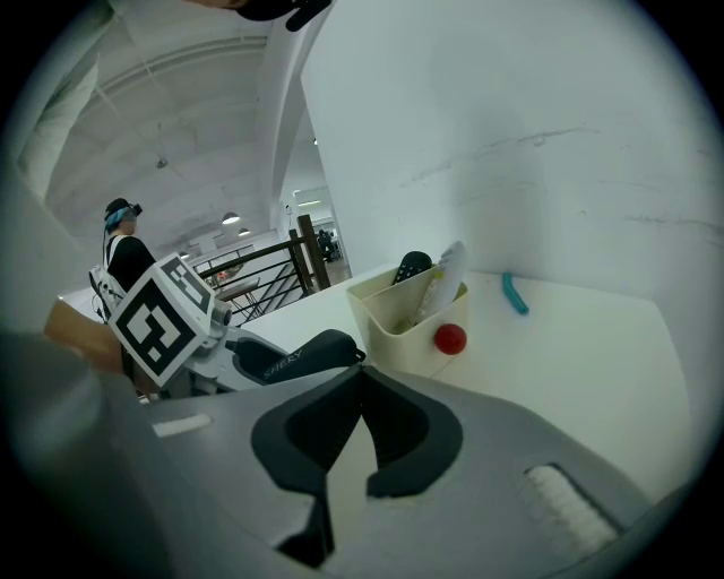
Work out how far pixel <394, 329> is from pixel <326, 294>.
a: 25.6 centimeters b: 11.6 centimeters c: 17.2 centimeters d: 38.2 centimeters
d
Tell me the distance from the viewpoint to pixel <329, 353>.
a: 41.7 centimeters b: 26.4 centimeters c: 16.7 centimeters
c
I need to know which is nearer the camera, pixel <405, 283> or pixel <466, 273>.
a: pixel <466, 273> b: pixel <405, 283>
b
